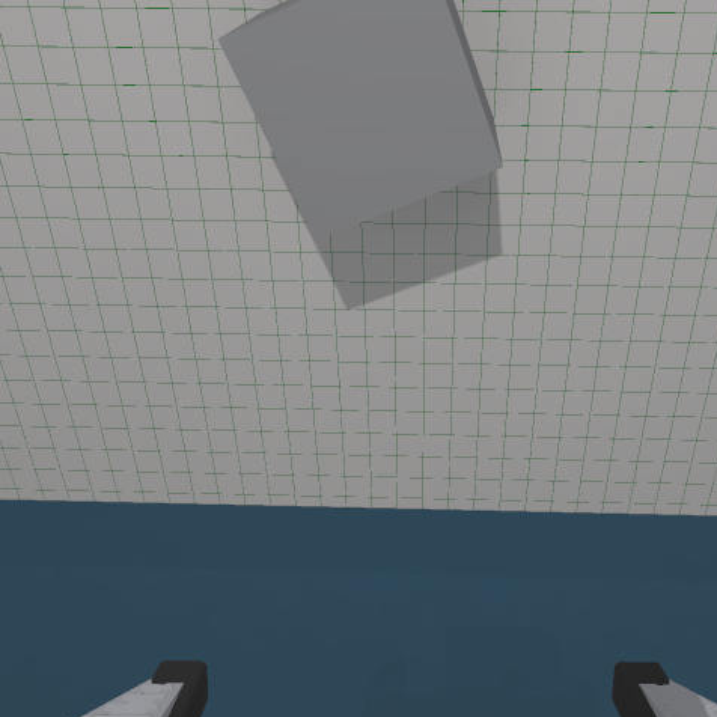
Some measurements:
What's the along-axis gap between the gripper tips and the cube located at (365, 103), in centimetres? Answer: 5.6 centimetres
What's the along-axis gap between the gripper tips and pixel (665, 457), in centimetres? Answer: 14.4 centimetres
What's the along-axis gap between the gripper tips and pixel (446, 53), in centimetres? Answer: 5.1 centimetres
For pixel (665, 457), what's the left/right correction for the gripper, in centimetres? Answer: Right: 9.9 centimetres
